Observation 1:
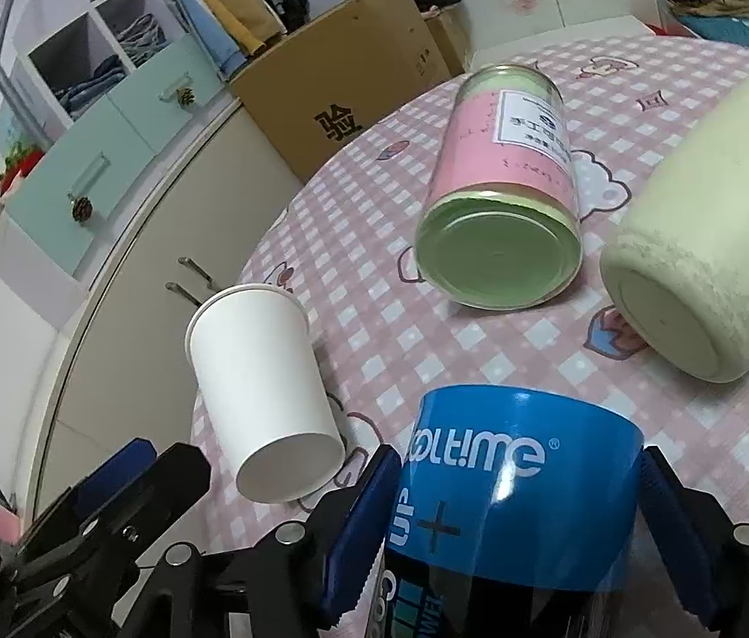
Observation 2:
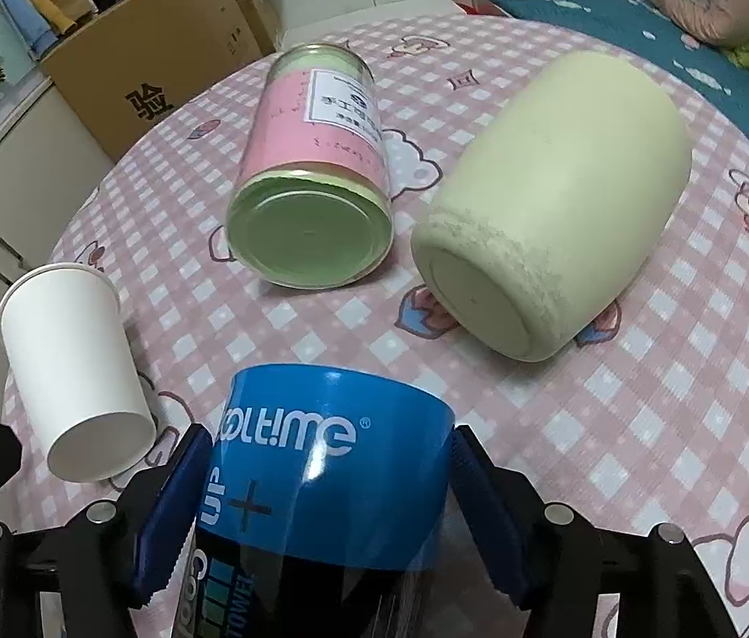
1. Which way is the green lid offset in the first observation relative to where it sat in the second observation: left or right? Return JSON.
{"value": "right"}
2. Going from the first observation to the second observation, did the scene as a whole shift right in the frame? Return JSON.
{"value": "no"}
